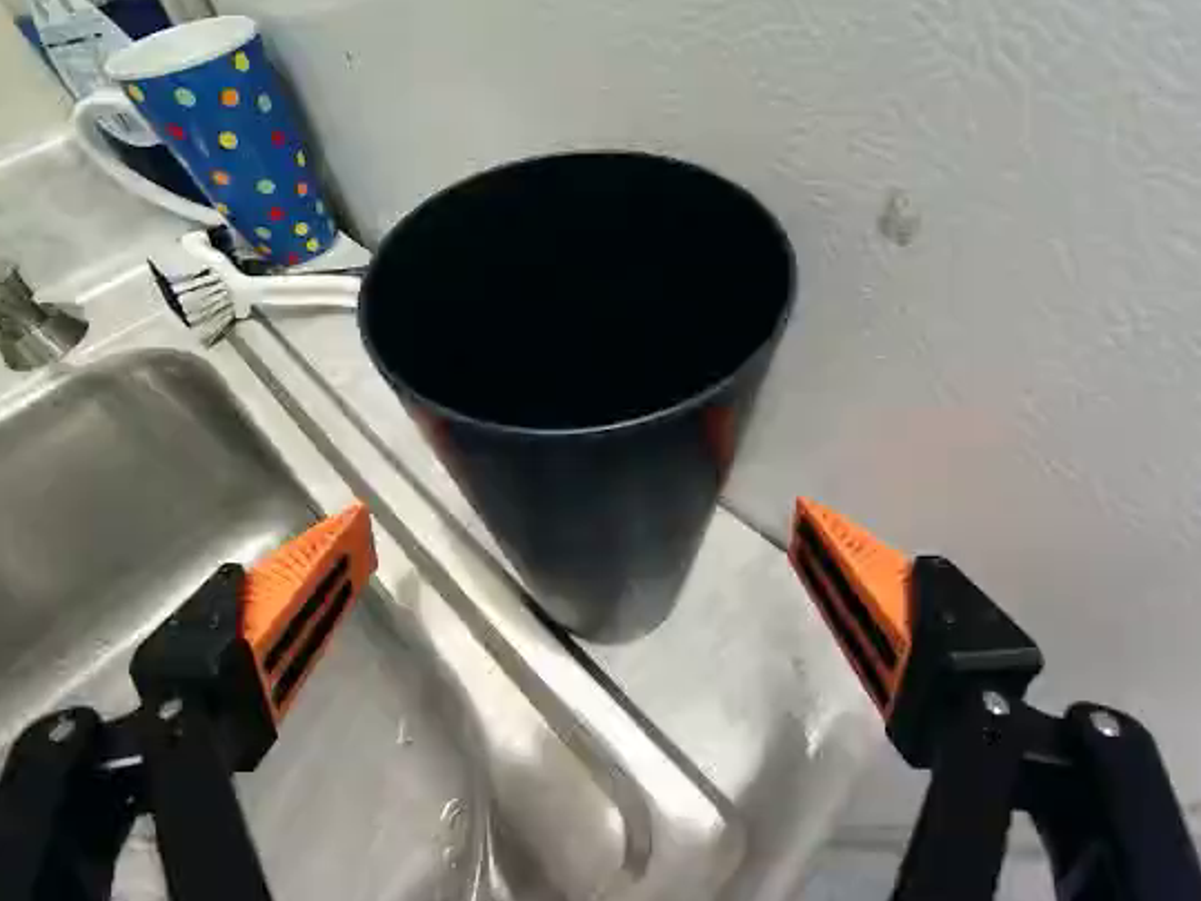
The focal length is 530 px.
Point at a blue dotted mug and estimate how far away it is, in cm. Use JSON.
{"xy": [196, 92], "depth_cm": 29.9}
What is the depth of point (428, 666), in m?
0.23
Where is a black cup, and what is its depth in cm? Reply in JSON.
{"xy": [572, 317], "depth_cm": 16.5}
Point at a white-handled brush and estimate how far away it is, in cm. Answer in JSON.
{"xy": [212, 294], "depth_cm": 33.8}
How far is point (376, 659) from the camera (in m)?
0.41
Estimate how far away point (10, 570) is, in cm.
36.7
